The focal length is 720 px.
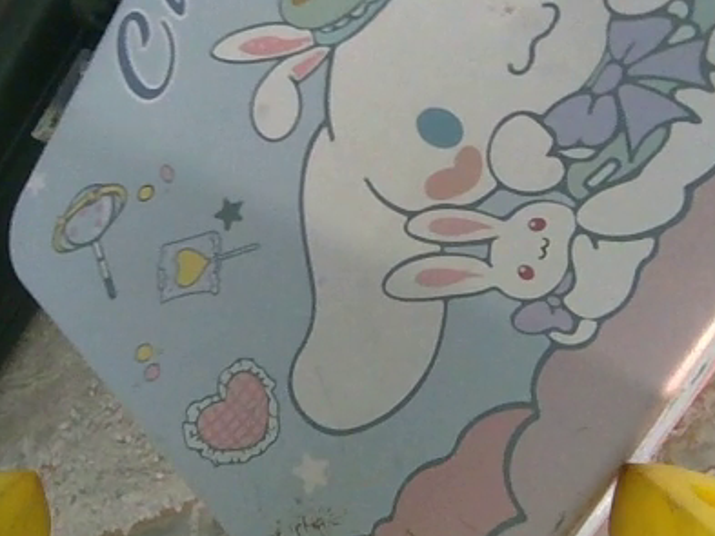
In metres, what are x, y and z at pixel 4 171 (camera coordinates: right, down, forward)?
(-0.105, -0.029, 0.205)

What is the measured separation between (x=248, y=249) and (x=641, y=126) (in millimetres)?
63

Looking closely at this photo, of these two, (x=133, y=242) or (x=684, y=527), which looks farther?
(x=133, y=242)

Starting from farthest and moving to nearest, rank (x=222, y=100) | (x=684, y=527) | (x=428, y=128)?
(x=222, y=100), (x=428, y=128), (x=684, y=527)

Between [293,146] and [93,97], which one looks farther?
[93,97]

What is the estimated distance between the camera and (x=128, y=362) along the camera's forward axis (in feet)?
0.43

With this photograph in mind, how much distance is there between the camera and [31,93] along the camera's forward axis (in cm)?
19.5

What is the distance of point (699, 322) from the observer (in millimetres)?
88

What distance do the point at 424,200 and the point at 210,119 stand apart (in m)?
0.05

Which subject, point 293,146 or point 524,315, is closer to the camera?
point 524,315

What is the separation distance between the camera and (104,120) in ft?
0.46

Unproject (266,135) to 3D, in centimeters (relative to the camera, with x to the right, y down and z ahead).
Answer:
(-1.6, -2.3, 12.1)

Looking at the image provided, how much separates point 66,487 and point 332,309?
0.18 m

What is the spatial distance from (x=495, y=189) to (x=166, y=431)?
7.0cm

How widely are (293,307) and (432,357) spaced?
0.081 feet

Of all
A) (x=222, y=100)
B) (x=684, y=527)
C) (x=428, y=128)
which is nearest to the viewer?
(x=684, y=527)

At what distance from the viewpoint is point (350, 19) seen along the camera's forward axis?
4.52 inches

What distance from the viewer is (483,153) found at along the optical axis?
0.10 m

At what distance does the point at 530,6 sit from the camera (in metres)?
0.10

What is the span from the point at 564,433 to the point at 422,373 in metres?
0.02

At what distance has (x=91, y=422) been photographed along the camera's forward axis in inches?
9.44

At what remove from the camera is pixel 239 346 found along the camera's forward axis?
4.69 inches

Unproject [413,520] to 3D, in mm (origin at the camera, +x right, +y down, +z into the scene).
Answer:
(8, 35, 101)
